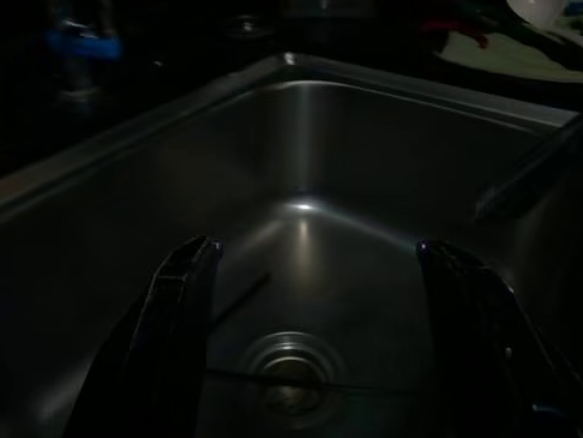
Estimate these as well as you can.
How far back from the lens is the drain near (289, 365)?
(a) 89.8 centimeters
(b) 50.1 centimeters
(b) 50.1 centimeters
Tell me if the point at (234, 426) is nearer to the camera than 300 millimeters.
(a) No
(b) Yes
(a) No
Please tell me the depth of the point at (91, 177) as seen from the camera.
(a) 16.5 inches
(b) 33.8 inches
(a) 16.5 inches
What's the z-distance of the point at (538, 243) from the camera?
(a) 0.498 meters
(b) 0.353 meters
(a) 0.498 meters
